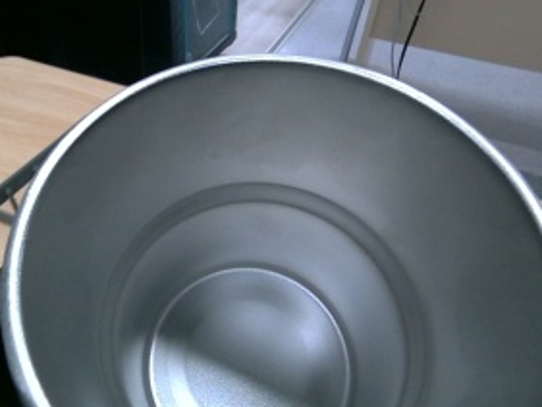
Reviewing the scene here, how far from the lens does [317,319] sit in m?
0.12

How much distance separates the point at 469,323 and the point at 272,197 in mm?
49

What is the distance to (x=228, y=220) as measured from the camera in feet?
0.35

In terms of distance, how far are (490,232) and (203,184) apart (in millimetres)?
55

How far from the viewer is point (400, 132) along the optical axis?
0.248 ft

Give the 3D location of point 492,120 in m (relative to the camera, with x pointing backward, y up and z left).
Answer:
(-1.795, 0.333, -0.883)

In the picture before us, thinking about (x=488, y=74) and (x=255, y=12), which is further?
(x=255, y=12)

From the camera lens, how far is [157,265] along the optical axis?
4.00 inches

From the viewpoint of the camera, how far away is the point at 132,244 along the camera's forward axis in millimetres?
87

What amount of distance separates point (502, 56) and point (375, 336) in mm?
1491

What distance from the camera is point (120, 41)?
136.8cm

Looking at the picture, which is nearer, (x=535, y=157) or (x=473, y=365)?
(x=473, y=365)

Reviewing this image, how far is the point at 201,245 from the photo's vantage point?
0.11 metres

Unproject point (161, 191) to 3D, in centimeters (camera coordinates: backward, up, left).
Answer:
(-8.7, 0.2, 2.3)

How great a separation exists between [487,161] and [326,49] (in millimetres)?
2166

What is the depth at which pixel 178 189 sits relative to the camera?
0.296ft

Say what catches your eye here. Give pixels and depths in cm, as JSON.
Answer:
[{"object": "steel cup", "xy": [292, 267], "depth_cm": 12.2}]

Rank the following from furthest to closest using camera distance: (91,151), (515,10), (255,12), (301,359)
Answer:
(255,12), (515,10), (301,359), (91,151)
